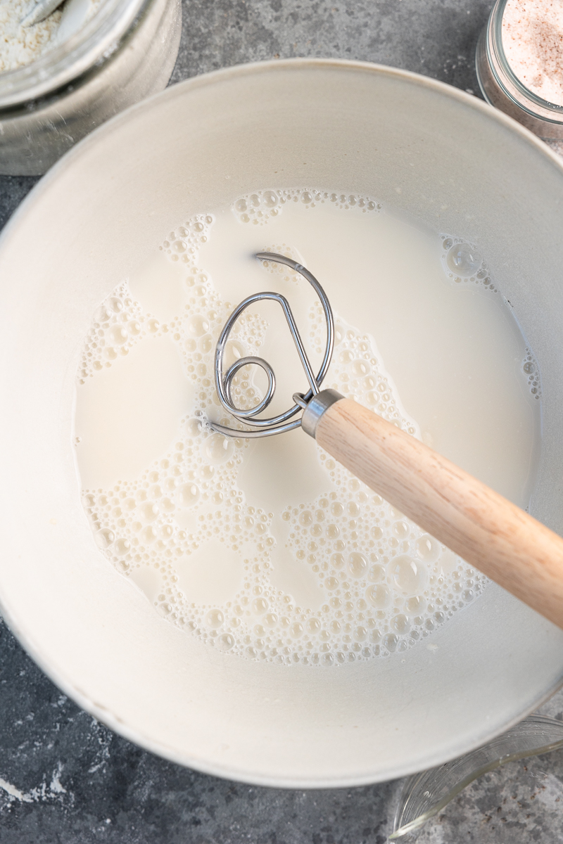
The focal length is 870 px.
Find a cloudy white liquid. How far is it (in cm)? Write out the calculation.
Pixel: (284, 490)
Endpoints: (193, 632), (402, 220)
Apparent size = sqrt((402 - 193)^2 + (632 - 220)^2) = 462 px
Actual size: about 18.6 cm
Distance from the camera = focal length * actual size / apparent size = 870 * 18.6 / 462 = 35.0 cm
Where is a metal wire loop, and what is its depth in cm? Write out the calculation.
Pixel: (270, 391)
Endpoints: (248, 436), (300, 264)
Apparent size = sqrt((300 - 248)^2 + (436 - 264)^2) = 180 px
Actual size: about 6.8 cm
Distance from the camera = focal length * actual size / apparent size = 870 * 6.8 / 180 = 32.9 cm
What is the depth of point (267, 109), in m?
0.320
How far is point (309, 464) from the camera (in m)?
0.346
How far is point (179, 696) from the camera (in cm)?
32.0
